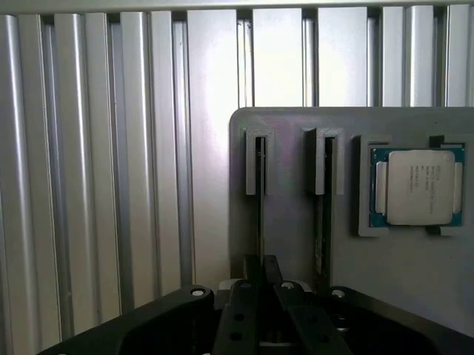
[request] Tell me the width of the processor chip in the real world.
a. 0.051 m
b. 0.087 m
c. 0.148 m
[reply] a
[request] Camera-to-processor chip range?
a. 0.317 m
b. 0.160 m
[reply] b
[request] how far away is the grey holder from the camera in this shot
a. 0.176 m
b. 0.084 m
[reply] a
